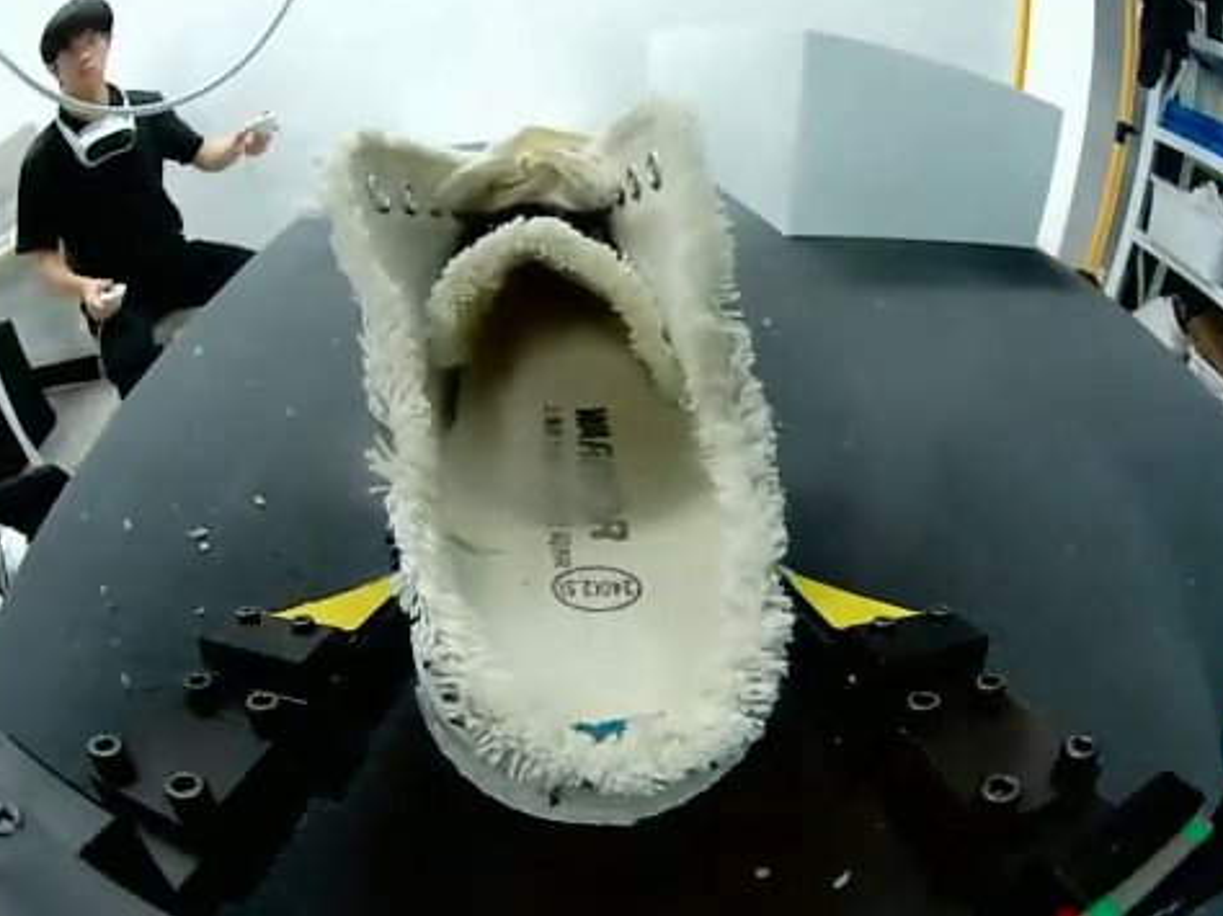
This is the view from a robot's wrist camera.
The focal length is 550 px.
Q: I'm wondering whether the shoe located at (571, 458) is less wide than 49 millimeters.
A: nope
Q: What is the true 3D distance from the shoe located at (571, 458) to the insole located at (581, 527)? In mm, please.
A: approximately 24 millimeters
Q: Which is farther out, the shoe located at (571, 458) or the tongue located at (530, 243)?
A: the shoe
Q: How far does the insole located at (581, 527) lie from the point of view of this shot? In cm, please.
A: approximately 11.9 centimeters
